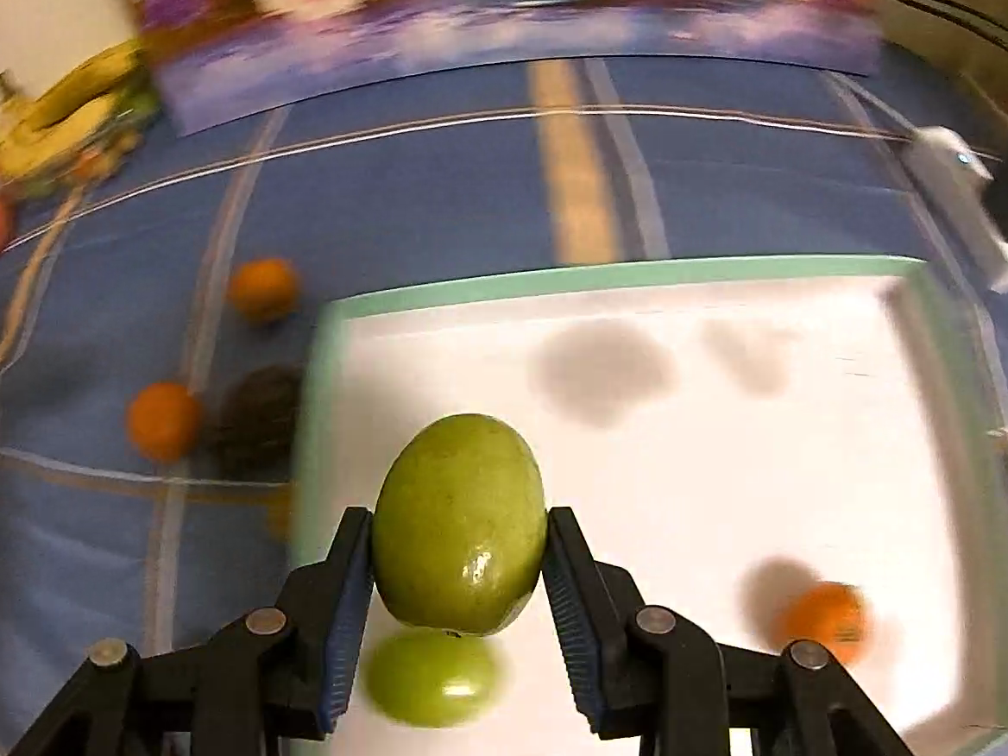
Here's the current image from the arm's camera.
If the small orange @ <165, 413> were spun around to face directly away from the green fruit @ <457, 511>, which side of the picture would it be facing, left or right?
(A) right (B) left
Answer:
B
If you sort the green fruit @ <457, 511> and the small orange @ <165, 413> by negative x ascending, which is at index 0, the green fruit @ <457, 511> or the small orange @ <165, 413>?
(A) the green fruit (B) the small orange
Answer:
A
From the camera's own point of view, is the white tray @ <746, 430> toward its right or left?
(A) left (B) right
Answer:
B
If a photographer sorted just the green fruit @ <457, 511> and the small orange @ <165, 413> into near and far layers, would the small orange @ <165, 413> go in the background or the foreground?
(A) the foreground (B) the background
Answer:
B
